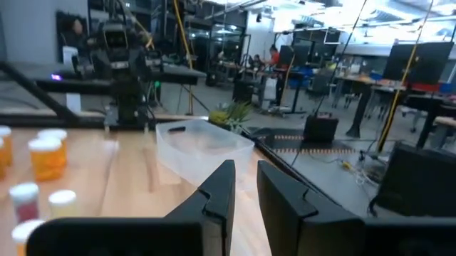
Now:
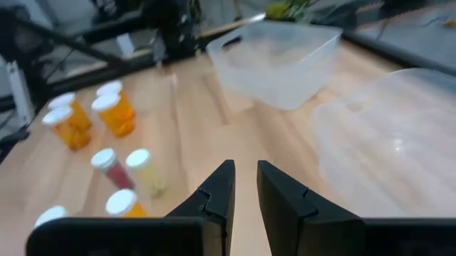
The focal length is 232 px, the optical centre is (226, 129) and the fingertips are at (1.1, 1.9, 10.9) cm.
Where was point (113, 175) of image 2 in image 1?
[24, 211]
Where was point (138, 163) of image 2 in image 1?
[63, 202]
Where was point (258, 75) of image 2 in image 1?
[190, 158]
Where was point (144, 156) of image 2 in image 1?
[70, 196]
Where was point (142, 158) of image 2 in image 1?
[68, 197]
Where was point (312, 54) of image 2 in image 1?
[233, 152]
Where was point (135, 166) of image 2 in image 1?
[57, 203]
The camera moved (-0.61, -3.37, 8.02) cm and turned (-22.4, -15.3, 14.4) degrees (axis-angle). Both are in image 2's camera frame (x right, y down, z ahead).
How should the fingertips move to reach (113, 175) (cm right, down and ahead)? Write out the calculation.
Same point in image 1: (24, 211)
Lens distortion: small
With the camera's turn undone = (24, 211) rotated by (22.4, 15.3, -14.4) degrees = (134, 143)
Parallax in y = 143 − 175 = -32 px
Pixels from centre = 143 − 129 = 14 px
Depth = (focal length × move down − pixels from centre × move ahead) / parallax = (232 × (-3.37) − 14 × 8.02) / (-32) = (-781.84 − 112.28) / (-32) = -894.12 / (-32) = 27.9 cm
Right of the camera = (x − centre x) × depth / focal length = (113 − 226) × 27.9 / 232 = -13.6 cm
Down from the camera = (y − centre y) × depth / focal length = (175 − 129) × 27.9 / 232 = 5.5 cm
Offset = (right, down, depth) − fingertips = (-13.6, 5.5, 27.9) − (1.1, 1.9, 10.9) = (-14.7, 3.6, 17.0) cm
If I closed now, would that point be between the fingertips? no
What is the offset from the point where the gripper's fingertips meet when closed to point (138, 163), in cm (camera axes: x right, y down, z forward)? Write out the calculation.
Same point in image 1: (63, 202)
Lens distortion: small
With the camera's turn undone = (63, 202) rotated by (22.4, 15.3, -14.4) degrees = (157, 131)
Parallax in y = 131 − 163 = -32 px
Pixels from centre = 131 − 129 = 2 px
Depth = (focal length × move down − pixels from centre × move ahead) / parallax = (232 × (-3.37) − 2 × 8.02) / (-32) = (-781.84 − 16.04) / (-32) = -797.88 / (-32) = 24.9 cm
Right of the camera = (x − centre x) × depth / focal length = (138 − 226) × 24.9 / 232 = -9.4 cm
Down from the camera = (y − centre y) × depth / focal length = (163 − 129) × 24.9 / 232 = 3.6 cm
Offset = (right, down, depth) − fingertips = (-9.4, 3.6, 24.9) − (1.1, 1.9, 10.9) = (-10.5, 1.7, 14.0) cm
If I closed now, would that point be between the fingertips? no
